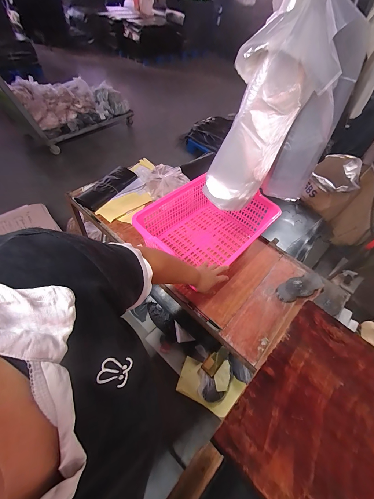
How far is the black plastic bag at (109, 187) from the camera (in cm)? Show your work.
Edges: (82, 206), (131, 170)
Real span ≈ 29.3 cm
Span in the image = √((131 - 82)² + (206 - 170)²) = 61 px
Focal length ≈ 220 px
Distance = focal length × real span / span in the image = 220 × 29.3 / 61 = 105.7 cm
